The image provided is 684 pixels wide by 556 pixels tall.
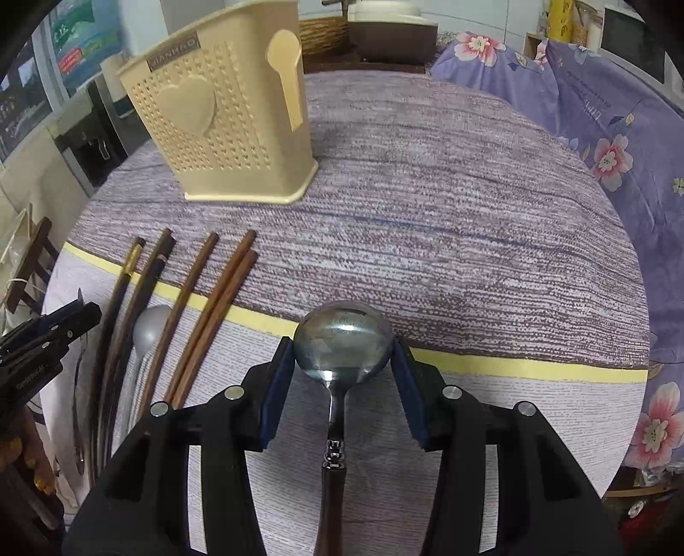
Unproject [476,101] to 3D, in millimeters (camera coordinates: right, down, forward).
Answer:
(211, -274, 306)

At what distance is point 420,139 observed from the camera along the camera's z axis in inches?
9.47

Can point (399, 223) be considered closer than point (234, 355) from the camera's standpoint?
No

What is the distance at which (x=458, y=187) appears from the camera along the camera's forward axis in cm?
19.4

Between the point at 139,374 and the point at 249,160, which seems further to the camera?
the point at 249,160

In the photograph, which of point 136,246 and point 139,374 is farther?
point 136,246

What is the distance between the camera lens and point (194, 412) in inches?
2.68

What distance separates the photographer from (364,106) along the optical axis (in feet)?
0.981

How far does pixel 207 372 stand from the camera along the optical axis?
0.131m

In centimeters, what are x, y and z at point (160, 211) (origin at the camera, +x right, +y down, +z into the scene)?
(-19.1, -6.8, 22.1)

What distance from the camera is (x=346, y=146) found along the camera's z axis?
0.789 ft

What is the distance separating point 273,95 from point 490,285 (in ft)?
0.577

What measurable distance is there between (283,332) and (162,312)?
0.308 feet

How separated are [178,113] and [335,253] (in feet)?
0.512

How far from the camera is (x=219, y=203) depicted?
0.691ft

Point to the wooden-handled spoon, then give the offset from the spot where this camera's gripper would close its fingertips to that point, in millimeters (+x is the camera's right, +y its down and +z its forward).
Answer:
(342, 347), offset (-1, -8, -27)

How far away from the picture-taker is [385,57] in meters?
0.487

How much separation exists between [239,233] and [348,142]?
14.7 cm
